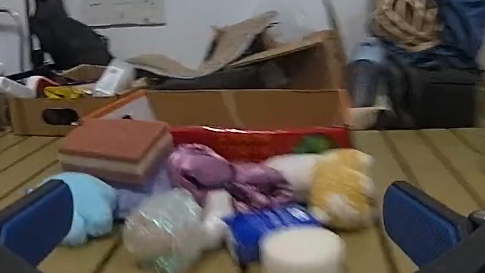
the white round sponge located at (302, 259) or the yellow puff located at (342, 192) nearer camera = The white round sponge
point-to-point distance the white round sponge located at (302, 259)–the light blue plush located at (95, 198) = 8.0 inches
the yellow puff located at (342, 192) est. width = 2.3 inches
